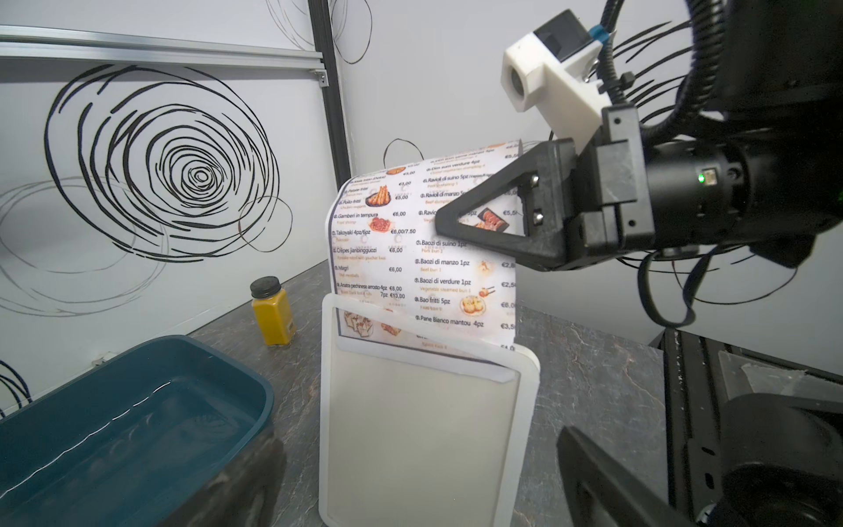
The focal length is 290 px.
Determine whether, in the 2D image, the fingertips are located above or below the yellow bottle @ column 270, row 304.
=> Below.
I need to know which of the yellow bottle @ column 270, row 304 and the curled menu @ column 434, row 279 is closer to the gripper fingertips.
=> The curled menu.
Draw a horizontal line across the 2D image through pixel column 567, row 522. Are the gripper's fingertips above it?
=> Yes.
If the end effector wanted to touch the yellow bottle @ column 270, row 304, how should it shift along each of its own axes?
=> 23.1 cm left / 16.9 cm down / 32.3 cm forward.
